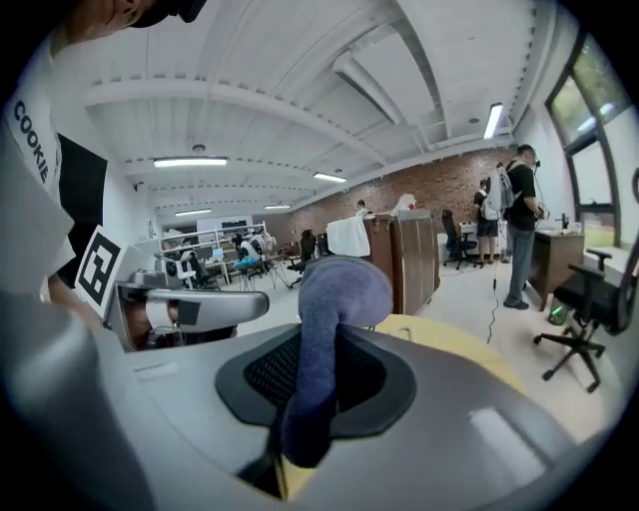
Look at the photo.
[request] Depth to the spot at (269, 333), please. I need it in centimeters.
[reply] 8.4 cm
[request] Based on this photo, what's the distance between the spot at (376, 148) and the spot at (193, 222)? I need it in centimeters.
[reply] 628.9 cm
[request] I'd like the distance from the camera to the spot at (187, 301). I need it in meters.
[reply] 0.087 m
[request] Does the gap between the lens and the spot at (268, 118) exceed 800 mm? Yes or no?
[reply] yes
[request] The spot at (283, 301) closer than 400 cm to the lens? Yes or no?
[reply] yes
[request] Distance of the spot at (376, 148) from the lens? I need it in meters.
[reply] 3.009 m
